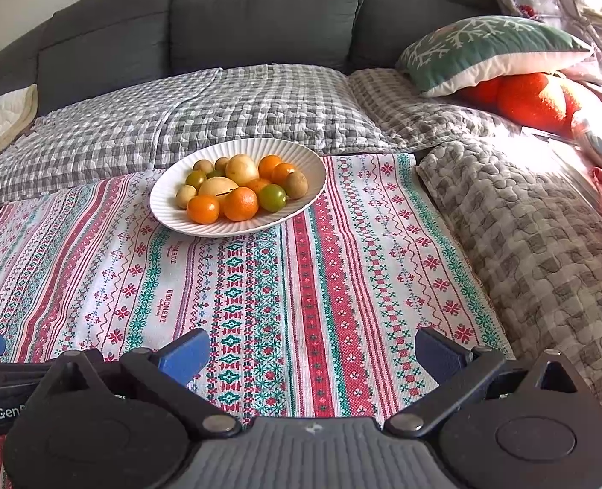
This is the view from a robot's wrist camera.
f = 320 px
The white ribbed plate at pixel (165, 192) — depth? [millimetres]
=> 358 mm
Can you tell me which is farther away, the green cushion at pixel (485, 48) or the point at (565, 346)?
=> the green cushion at pixel (485, 48)
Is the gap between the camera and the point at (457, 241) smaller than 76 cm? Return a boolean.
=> true
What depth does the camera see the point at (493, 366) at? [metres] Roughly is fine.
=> 0.07 m
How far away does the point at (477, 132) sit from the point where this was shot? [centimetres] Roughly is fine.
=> 43 cm
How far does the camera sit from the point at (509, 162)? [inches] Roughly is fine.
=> 13 in
